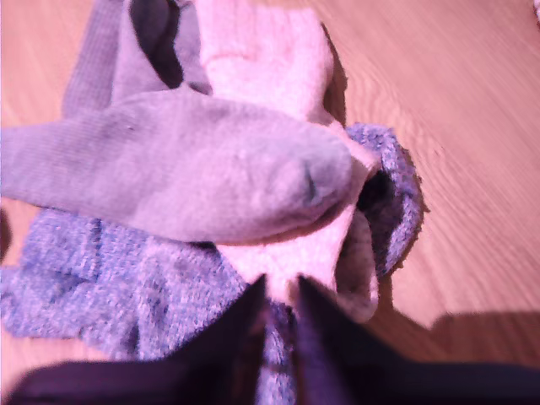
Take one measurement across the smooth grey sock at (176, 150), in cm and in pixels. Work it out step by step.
Actual span ≈ 7.1 cm
Opposite edges: (156, 234), (192, 90)
Span in the image = √((192 - 156)² + (234 - 90)²) = 148 px
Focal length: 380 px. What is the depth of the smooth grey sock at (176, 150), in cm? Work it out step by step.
Distance = focal length × actual span / span in the image = 380 × 7.1 / 148 = 18.2 cm
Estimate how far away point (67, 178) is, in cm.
20.1
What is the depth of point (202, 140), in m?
0.179
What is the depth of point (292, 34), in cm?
22.6
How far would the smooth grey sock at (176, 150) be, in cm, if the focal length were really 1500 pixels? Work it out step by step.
Distance = focal length × actual span / span in the image = 1500 × 7.1 / 148 = 72.0 cm
